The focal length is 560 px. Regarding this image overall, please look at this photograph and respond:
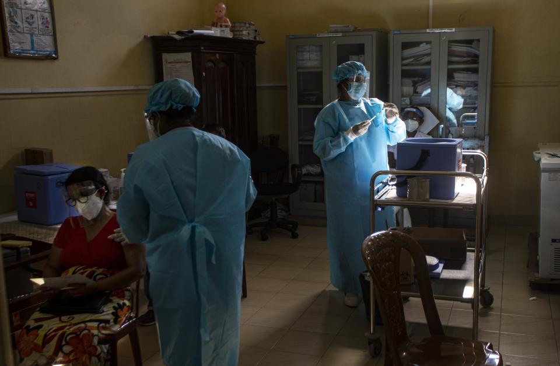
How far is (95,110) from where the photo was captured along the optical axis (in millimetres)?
4297

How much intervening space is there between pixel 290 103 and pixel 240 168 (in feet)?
11.6

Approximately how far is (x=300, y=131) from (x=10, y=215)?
299 centimetres

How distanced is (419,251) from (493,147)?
11.4ft

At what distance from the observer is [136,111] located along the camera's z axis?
15.7 feet

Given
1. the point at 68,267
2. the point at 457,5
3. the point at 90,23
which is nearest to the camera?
the point at 68,267

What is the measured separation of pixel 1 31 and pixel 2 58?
0.16m

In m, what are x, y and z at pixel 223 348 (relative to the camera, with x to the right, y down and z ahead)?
(-0.22, 0.64, 2.16)

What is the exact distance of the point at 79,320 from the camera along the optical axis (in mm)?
2316

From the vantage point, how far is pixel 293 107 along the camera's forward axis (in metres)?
5.61

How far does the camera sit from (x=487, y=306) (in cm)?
350

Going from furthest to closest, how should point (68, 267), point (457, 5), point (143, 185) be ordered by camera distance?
1. point (457, 5)
2. point (68, 267)
3. point (143, 185)

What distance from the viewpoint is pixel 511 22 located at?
5.08m

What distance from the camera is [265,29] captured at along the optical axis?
598cm

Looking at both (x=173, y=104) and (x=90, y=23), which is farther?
(x=90, y=23)

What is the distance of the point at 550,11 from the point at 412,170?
3.10 metres

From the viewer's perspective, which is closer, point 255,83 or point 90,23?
point 90,23

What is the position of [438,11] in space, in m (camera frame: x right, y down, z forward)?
(1.50, -1.62, 5.31)

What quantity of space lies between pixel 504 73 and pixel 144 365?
4.07m

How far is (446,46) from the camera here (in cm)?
497

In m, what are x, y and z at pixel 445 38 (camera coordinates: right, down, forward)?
(1.46, -1.28, 4.96)

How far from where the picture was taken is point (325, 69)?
17.8 feet

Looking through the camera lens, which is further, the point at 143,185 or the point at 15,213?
the point at 15,213
